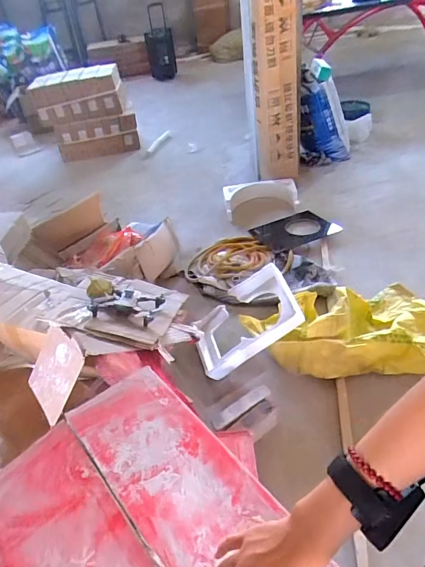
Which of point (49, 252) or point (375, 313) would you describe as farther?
point (49, 252)

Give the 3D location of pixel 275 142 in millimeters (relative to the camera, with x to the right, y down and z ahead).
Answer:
(397, -894, 2540)

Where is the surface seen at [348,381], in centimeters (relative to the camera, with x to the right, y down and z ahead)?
(52.4, 37.7, 155.0)

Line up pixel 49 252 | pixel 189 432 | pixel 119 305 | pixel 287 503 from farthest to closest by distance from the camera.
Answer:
1. pixel 49 252
2. pixel 287 503
3. pixel 119 305
4. pixel 189 432

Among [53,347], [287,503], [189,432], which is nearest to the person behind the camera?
[189,432]

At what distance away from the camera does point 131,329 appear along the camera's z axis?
1.211 metres

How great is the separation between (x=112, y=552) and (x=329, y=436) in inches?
46.95

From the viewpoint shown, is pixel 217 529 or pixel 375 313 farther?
pixel 375 313

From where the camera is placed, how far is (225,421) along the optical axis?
137.4 cm

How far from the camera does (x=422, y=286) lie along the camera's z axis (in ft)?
6.406

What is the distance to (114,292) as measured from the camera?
137.3 cm

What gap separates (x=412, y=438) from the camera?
1.117 feet

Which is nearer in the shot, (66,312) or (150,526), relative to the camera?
(150,526)

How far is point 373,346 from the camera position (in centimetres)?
151.4

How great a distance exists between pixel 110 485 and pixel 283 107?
7.859 feet

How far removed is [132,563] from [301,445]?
3.772 feet

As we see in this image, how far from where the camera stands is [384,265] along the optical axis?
2057 millimetres

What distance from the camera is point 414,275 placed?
2015 mm

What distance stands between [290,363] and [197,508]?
1.091m

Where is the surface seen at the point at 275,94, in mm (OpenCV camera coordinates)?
(370, -1103, 2343)

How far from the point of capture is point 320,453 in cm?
149.8

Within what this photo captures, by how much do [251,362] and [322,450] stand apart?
1.376ft

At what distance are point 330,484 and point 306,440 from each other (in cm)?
122.7
